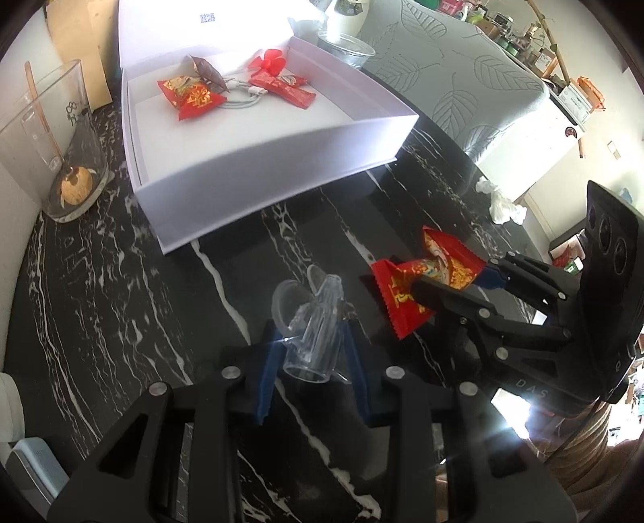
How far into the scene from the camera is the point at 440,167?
249mm

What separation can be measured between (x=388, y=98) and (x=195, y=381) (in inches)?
10.65

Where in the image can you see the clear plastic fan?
[311,326]

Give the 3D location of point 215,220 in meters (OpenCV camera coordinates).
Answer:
(-0.063, -0.024, 0.148)

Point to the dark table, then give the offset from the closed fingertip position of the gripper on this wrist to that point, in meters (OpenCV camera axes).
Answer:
[121, 302], offset (-0.120, -0.007, -0.012)

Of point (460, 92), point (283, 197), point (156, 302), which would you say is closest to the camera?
point (156, 302)

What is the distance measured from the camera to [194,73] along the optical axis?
0.210m

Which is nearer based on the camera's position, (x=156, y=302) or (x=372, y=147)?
(x=156, y=302)

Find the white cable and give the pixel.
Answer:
[242,98]

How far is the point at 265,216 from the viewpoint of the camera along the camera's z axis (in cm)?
16.7

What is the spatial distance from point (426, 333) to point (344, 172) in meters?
0.141

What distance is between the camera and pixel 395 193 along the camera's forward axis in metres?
0.207

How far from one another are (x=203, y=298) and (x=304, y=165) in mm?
105

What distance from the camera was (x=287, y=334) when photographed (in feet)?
0.344

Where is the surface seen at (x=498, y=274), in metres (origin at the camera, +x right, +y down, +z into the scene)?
(0.128, 0.011, 0.135)

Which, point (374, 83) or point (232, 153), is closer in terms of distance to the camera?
point (232, 153)

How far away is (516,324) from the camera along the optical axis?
94mm

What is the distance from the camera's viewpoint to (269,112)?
0.217 meters

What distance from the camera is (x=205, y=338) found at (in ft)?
0.410

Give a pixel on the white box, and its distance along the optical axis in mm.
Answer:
[273,161], 134 mm

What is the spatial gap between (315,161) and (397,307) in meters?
0.110
